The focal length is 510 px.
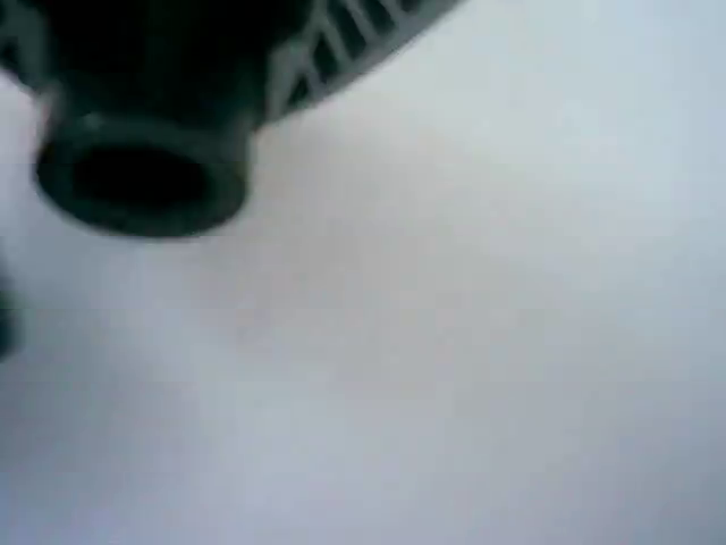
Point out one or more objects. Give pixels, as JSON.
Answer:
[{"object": "black sleeve", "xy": [141, 172]}]

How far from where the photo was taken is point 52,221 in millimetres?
159

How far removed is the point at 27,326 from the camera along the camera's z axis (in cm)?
17.8
